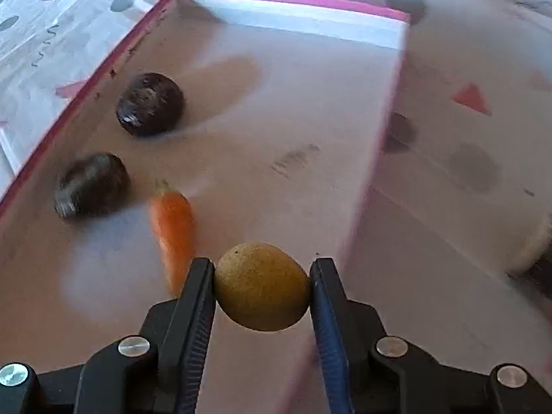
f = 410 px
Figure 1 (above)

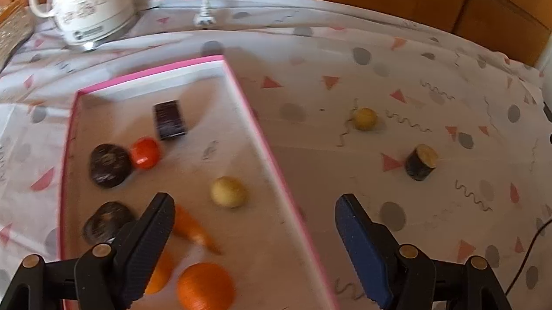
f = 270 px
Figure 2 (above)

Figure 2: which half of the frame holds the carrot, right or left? Left
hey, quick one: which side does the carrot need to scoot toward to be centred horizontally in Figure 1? Right
